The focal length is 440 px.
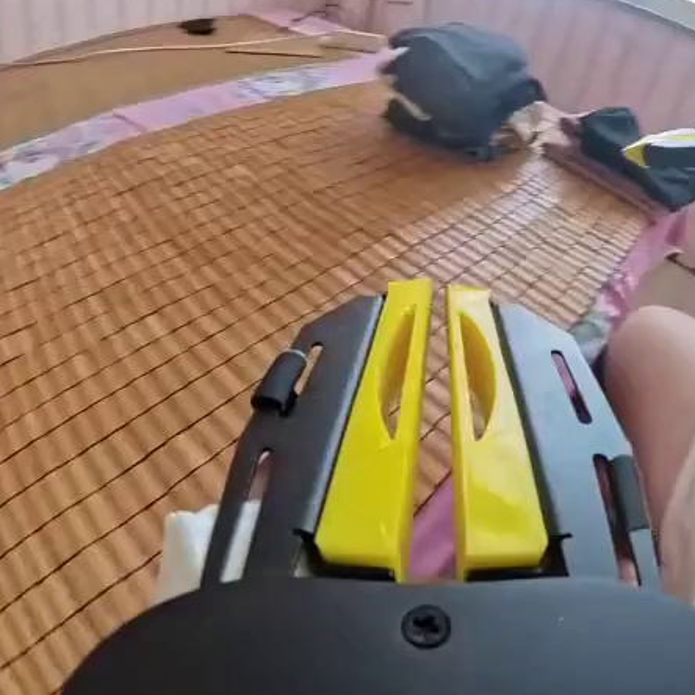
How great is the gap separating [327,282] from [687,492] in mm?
546

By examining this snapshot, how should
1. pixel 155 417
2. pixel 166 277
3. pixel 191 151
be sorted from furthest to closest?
pixel 191 151
pixel 166 277
pixel 155 417

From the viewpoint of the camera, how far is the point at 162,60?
1.359 meters

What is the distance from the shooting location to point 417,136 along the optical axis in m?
0.979

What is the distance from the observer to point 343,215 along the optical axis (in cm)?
77.6

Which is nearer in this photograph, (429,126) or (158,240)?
(158,240)

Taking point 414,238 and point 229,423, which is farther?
point 414,238

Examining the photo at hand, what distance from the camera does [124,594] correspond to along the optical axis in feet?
1.217

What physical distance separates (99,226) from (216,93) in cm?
67.4

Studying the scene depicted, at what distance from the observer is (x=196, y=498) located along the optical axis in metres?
0.440

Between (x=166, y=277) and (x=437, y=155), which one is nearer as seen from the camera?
(x=166, y=277)

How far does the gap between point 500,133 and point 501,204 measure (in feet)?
0.716

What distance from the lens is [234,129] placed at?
983mm

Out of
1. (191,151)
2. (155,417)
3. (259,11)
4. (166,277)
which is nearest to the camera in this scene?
(155,417)

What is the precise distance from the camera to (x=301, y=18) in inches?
75.58

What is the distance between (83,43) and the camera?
1568 mm

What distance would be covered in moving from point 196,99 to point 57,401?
38.37 inches

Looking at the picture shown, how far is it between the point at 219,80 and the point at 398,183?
31.77 inches

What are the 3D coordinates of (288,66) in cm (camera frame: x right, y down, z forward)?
(-24.4, -95.7, 134.7)

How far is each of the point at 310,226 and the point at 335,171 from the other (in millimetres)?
203

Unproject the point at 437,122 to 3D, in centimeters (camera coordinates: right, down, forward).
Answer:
(19.2, -50.9, 90.4)

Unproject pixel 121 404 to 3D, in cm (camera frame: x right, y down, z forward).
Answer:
(-27.1, 7.3, 50.3)

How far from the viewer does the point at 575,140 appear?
37.65 inches
